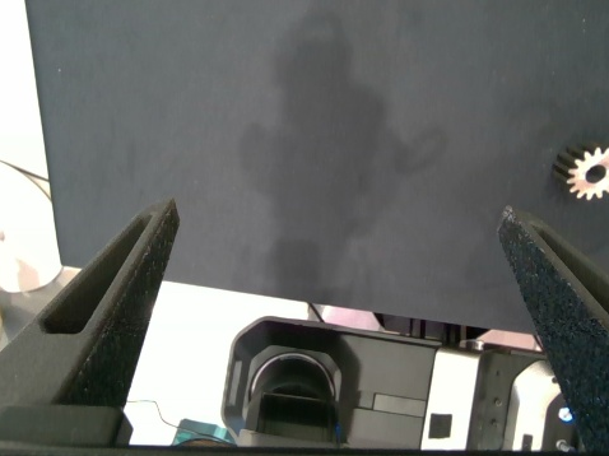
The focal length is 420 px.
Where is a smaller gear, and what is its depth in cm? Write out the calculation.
Pixel: (589, 171)
Opposite edges: (587, 147), (592, 198)
Size in the image = √((592 − 587)² + (198 − 147)²) = 51 px
True size ≈ 4.1 cm
Depth = focal length × true size ÷ size in the image = 420 × 4.1 ÷ 51 = 33.8 cm
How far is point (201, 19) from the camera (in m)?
0.310
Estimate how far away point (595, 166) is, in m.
0.327
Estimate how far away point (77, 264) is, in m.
0.401
